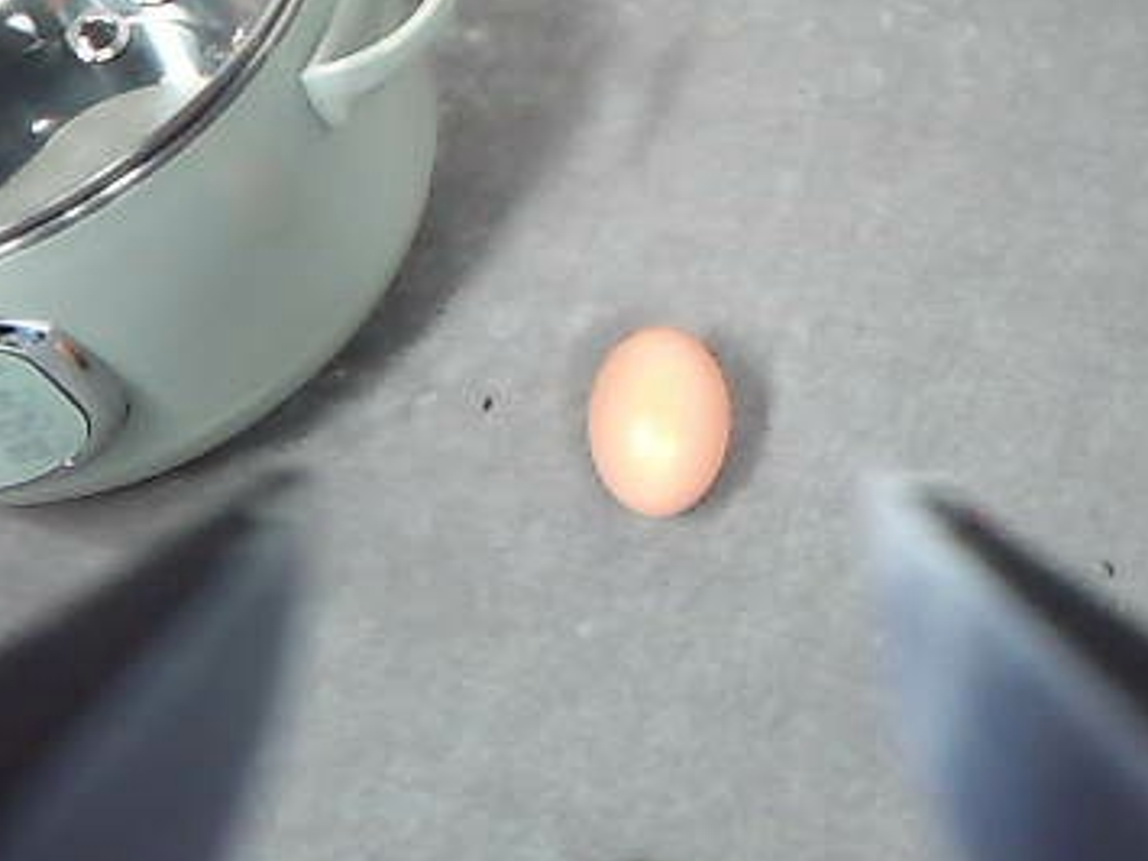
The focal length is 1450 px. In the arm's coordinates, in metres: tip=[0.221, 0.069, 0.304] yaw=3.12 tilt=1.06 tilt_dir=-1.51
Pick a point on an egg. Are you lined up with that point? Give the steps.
Egg: at (664, 415)
Going straight down, the gripper lands: below the picture
Error right in the picture ≈ -0.022 m
Error up in the picture ≈ 0.166 m
Picture right, in the arm's axes = (cos(yaw), sin(yaw)) = (cos(3.12), sin(3.12)) = (-1.000, 0.022)
Picture up, in the arm's axes = (-sin(yaw), cos(yaw)) = (-0.022, -1.000)
Move = error right × picture right + error up × picture up = -0.022 × (-1.000, 0.022) + 0.166 × (-0.022, -1.000) = (0.018, -0.166) m
Goal = tip + move = (0.221, 0.069) + (0.018, -0.166) = (0.239, -0.097) m
Length of the move = √(0.018² + (-0.166)²) = 0.167 m
Lined up (within 0.02 m)? 0.167 ≥ 0.02, so no
